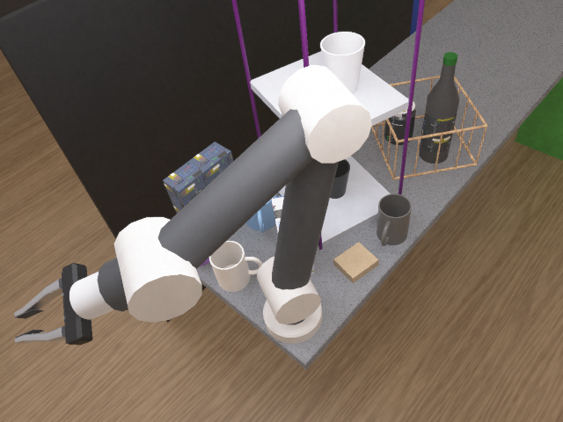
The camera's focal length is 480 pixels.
Input: Tell me the distance between the camera and the bottle @ (441, 112). (Unit: m) Format: JSON
Output: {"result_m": 1.16}
Input: How far into the scene is the mug @ (236, 273), counting from the camera? (Unit: m) Format: JSON
Output: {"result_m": 1.05}
Input: What distance separates the box @ (355, 262) from the camera? (Unit: m) Format: JSON
Output: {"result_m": 1.08}
Input: Estimate depth: the point at (452, 295). (Unit: m) Format: JSON
Output: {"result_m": 1.91}
Input: How far do you reckon the point at (452, 295) is from the bottle @ (441, 112)? (Unit: m) Format: JSON
Output: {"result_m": 0.98}
Input: how far is the mug @ (236, 273) from the box @ (355, 262) in real life
(Unit: m) Format: JSON
Output: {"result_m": 0.27}
